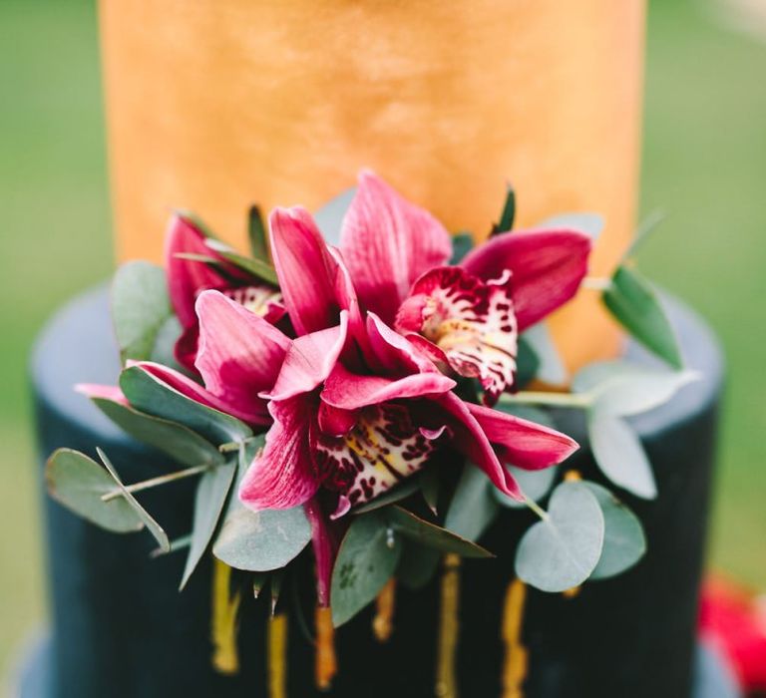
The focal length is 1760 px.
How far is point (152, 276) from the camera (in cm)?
54.8
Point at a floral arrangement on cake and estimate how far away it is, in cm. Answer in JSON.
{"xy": [375, 401], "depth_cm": 47.4}
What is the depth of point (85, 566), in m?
0.618
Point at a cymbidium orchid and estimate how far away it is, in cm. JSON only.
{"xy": [463, 291], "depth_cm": 51.1}
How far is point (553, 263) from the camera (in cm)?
53.0
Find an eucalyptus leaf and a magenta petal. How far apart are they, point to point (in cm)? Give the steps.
Eucalyptus leaf: at (180, 407), depth ≈ 50.4 cm
Magenta petal: at (388, 245), depth ≈ 51.5 cm
Difference across the image ≈ 7.6 cm
Depth difference = 51.5 - 50.4 = 1.1 cm
Straight-line distance = √(difference across the image² + depth difference²) = √(7.6² + 1.1²) = 7.7 cm
